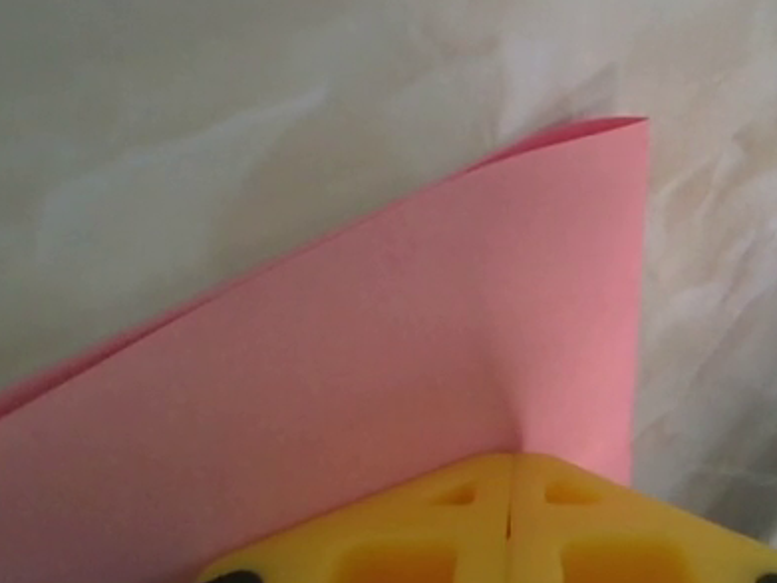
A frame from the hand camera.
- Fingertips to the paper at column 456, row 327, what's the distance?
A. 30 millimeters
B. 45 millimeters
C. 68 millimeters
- A. 30 millimeters
